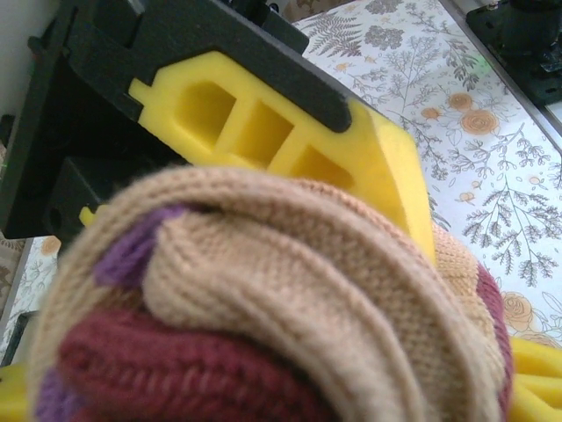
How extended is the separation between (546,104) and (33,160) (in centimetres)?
49.2

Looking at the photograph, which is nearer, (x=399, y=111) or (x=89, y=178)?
(x=89, y=178)

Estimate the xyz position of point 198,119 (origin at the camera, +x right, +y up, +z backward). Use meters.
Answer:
(-0.016, 0.017, -0.062)

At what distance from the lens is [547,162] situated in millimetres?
357

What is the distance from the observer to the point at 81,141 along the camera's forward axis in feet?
0.261

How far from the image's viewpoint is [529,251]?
0.319 m

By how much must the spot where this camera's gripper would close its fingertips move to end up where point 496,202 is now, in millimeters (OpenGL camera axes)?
(218, 44, -257)

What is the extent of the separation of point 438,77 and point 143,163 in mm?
472

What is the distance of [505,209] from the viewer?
0.344m

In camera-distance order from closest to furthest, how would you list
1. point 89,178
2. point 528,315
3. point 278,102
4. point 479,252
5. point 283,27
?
point 278,102 < point 89,178 < point 283,27 < point 528,315 < point 479,252

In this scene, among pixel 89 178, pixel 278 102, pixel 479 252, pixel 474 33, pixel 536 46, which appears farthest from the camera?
pixel 474 33

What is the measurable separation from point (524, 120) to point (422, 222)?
0.427m

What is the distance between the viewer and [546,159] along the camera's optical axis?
359mm

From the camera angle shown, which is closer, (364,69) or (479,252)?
(479,252)

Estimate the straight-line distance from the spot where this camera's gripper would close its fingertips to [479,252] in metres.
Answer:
0.302

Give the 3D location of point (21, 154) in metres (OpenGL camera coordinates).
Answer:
(-0.060, 0.013, -0.077)

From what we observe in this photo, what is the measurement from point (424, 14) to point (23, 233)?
62.0cm

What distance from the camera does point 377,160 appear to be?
0.054 m

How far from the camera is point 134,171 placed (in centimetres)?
8.7

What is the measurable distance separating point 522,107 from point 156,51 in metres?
0.465

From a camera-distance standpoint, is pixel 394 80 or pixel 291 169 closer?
pixel 291 169

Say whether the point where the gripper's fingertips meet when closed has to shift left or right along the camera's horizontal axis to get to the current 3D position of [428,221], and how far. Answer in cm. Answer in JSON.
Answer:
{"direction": "right", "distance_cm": 2.7}

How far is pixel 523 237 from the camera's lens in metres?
0.326

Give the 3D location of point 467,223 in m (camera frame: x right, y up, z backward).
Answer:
(0.188, -0.012, -0.348)

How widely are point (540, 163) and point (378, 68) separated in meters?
0.253

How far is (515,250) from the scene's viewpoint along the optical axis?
32.3 centimetres

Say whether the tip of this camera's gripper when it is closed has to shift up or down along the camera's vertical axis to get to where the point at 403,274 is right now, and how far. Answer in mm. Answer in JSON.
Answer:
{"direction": "up", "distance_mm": 26}
